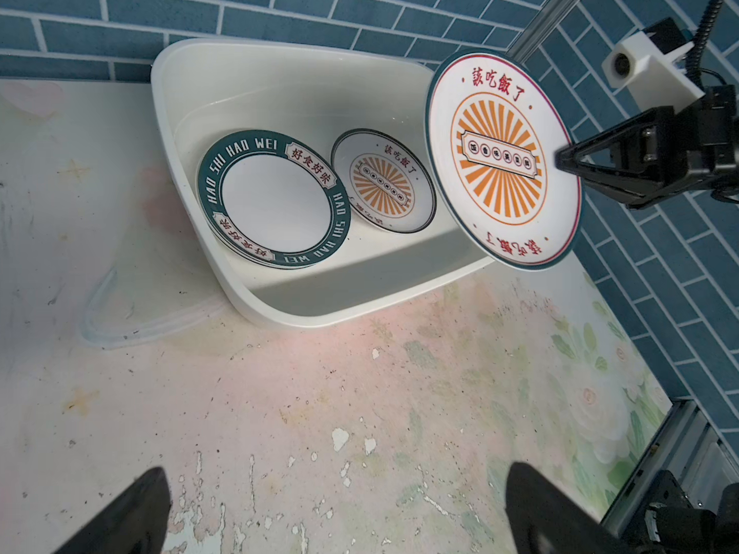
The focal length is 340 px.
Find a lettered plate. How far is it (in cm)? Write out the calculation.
Pixel: (275, 197)
Edge pixels: (207, 151), (338, 248)
Size in pixels = sqrt((338 - 207)^2 + (248 - 151)^2) = 163 px
Real size: about 17.7 cm
Distance from the camera = focal length * real size / size in pixels = 340 * 17.7 / 163 = 36.9 cm
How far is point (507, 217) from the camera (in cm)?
28.0
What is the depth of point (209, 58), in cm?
37.9
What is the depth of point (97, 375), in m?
0.289
